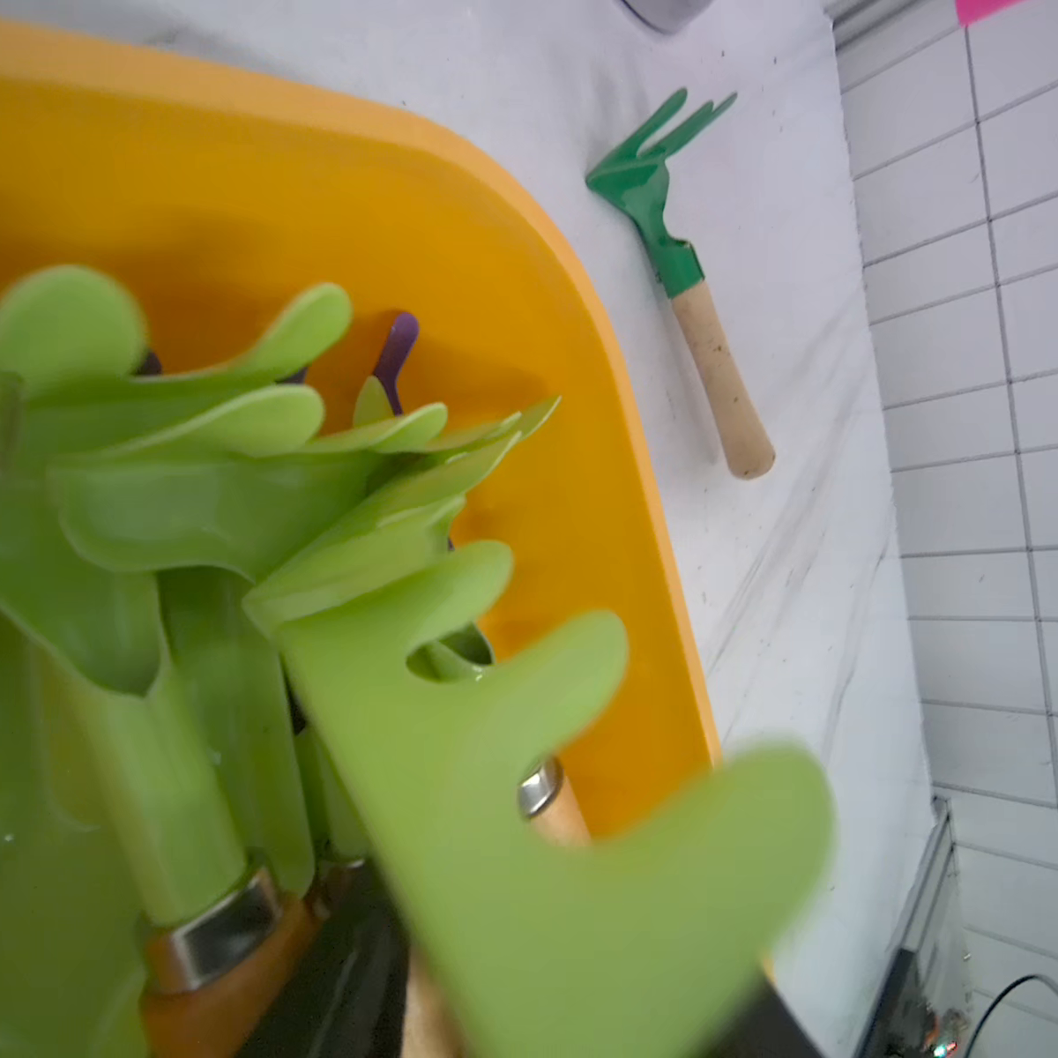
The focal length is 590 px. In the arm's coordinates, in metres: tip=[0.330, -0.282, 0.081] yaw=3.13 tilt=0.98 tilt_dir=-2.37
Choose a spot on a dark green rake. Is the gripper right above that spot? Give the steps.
Dark green rake: pixel (688, 264)
Spot straight below the gripper: (306, 791)
Offset right in the picture ~ 0.160 m
Offset up in the picture ~ 0.184 m
Picture right, in the arm's axes = (cos(yaw), sin(yaw)) = (cos(3.13), sin(3.13)) = (-1.000, 0.012)
Picture up, in the arm's axes = (-sin(yaw), cos(yaw)) = (-0.012, -1.000)
Move = offset right * picture right + offset up * picture up = 0.160 * (-1.000, 0.012) + 0.184 * (-0.012, -1.000) = (-0.162, -0.182) m
New position = tip + move = (0.330, -0.282) + (-0.162, -0.182) = (0.168, -0.464) m
Distance to move = sqrt((-0.162)**2 + (-0.182)**2) = 0.244 m
Lined up (within 0.02 m)? 0.244 >= 0.02, so no
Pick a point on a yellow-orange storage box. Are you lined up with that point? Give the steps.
Yellow-orange storage box: pixel (550, 277)
Spot straight below the gripper: (306, 791)
Offset right in the picture ~ 0.014 m
Offset up in the picture ~ 0.101 m
Picture right, in the arm's axes = (cos(yaw), sin(yaw)) = (cos(3.13), sin(3.13)) = (-1.000, 0.012)
Picture up, in the arm's axes = (-sin(yaw), cos(yaw)) = (-0.012, -1.000)
Move = offset right * picture right + offset up * picture up = 0.014 * (-1.000, 0.012) + 0.101 * (-0.012, -1.000) = (-0.015, -0.101) m
New position = tip + move = (0.330, -0.282) + (-0.015, -0.101) = (0.315, -0.383) m
Distance to move = sqrt((-0.015)**2 + (-0.101)**2) = 0.102 m
Lined up (within 0.02 m)? 0.102 >= 0.02, so no
